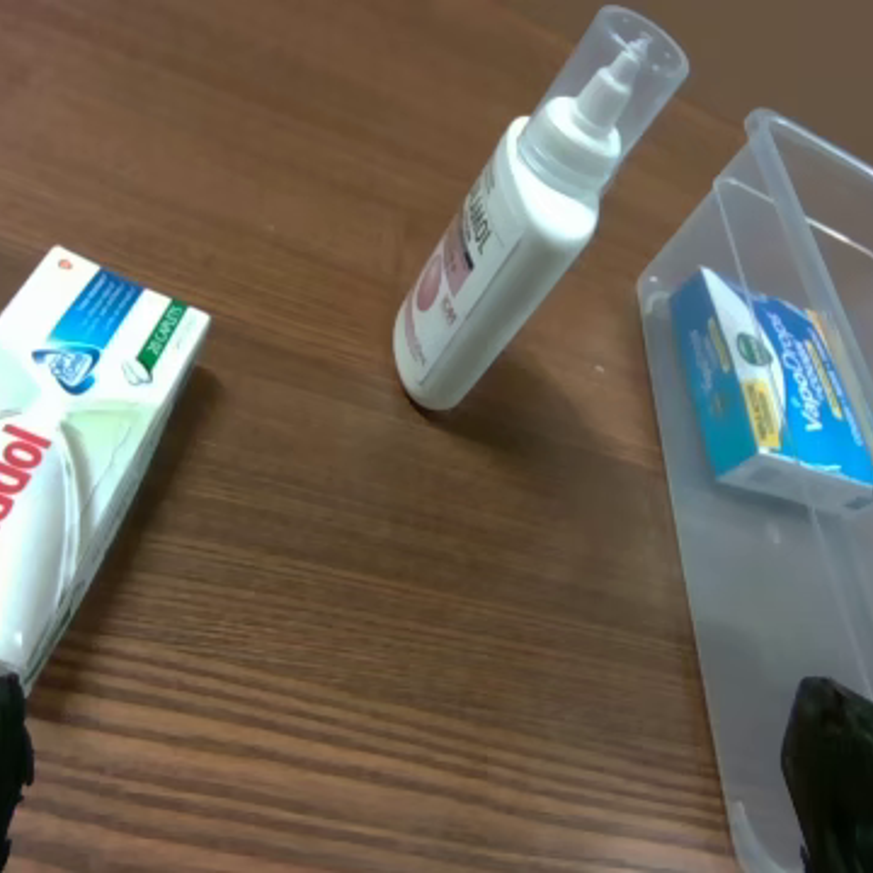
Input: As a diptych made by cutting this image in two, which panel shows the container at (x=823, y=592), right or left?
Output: right
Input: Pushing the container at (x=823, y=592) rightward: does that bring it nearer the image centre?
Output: no
